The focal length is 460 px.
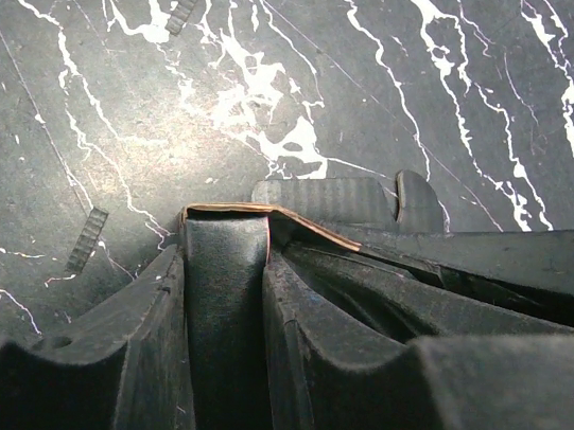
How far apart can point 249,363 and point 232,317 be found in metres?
0.02

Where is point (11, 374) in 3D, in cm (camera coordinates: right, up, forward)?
(-2.0, -1.2, 3.1)

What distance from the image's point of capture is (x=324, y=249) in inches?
6.17

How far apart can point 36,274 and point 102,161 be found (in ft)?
0.18

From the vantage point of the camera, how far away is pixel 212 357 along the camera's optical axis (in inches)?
5.35

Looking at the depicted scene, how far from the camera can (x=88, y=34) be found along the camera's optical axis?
18.8 centimetres

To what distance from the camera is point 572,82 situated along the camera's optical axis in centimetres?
27.1

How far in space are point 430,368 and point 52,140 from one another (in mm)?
189

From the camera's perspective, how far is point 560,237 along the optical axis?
126 mm

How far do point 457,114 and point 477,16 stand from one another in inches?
2.17

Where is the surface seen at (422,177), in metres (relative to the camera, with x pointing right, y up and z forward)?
(0.067, 0.019, 0.239)

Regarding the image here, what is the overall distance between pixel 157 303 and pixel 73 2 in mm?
157

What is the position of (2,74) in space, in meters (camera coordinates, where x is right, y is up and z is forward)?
(-0.118, 0.059, 0.177)

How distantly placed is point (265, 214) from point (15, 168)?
0.12 m

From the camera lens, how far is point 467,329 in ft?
0.38

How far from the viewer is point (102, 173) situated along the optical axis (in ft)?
0.62

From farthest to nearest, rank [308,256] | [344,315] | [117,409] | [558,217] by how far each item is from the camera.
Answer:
[558,217], [308,256], [344,315], [117,409]

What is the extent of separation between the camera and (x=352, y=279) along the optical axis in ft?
0.46

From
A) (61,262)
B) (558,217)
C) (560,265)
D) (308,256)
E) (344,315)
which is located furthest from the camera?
(558,217)

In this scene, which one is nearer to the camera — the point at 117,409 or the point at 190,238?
the point at 117,409

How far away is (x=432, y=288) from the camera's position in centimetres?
13.1

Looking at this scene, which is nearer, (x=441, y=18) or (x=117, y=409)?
(x=117, y=409)

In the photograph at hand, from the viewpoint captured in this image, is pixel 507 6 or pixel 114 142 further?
pixel 507 6
